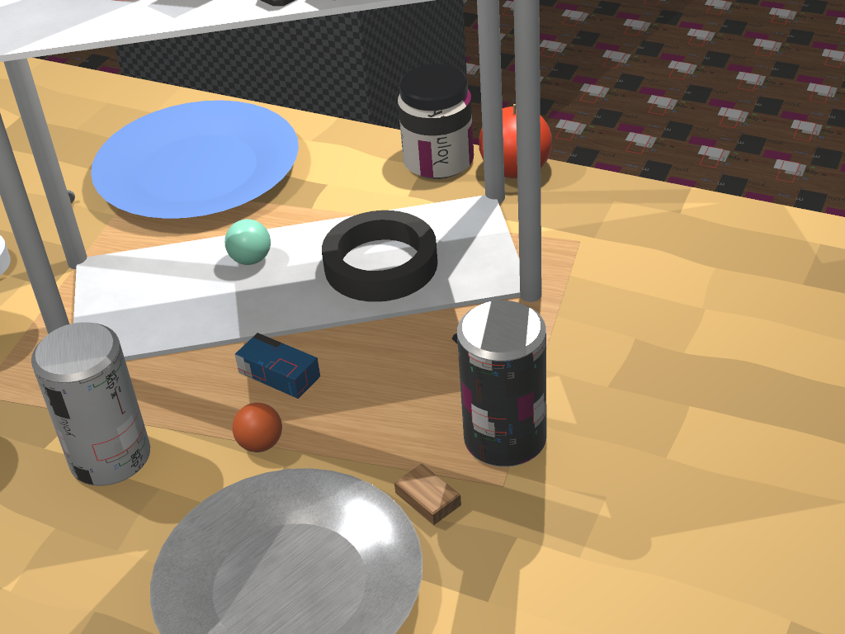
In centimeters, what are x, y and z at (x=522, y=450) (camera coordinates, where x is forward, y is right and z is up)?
(99.8, 7.7, -10.3)

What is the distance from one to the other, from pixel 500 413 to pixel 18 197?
40.8cm

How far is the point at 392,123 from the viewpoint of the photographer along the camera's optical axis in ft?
8.498

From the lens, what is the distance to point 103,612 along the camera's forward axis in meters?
0.934

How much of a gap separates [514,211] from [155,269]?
350mm

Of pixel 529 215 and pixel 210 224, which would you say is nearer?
pixel 529 215

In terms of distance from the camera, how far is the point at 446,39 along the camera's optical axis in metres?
2.748

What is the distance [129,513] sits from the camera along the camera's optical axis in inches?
39.51

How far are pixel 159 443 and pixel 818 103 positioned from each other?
2.362 m

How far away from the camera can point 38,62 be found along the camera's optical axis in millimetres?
1551

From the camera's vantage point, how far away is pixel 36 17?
97.2 centimetres

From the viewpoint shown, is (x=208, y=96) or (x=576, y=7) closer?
(x=208, y=96)

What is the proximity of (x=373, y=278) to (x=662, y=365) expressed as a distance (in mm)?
265

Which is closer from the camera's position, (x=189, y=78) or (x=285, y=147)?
(x=285, y=147)

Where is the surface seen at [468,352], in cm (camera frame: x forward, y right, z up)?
(94.3, 3.3, -2.6)

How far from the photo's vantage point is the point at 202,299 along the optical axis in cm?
118.5

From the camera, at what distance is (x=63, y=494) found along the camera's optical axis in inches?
40.28
